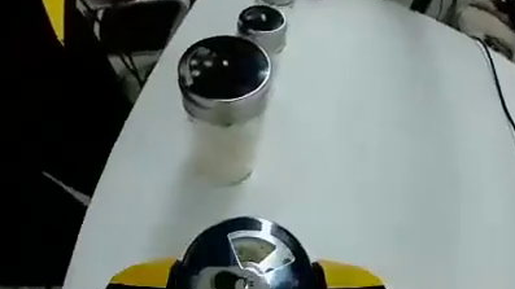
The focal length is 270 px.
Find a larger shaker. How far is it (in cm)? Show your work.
Location: (223, 96)
Edges: (186, 110), (262, 110)
Size in pixels = 262 - 186 = 76 px
Actual size ≈ 4.3 cm
Distance from the camera = focal length * actual size / size in pixels = 270 * 4.3 / 76 = 15.3 cm
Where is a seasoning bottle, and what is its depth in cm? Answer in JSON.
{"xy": [247, 277], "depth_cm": 9.9}
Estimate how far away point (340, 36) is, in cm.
36.2
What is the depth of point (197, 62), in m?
0.150
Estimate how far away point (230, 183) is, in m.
0.238
